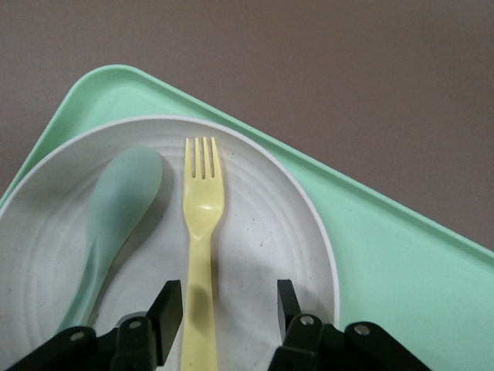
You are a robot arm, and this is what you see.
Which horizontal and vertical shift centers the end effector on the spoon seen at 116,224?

left: 5.9 centimetres, up: 4.1 centimetres

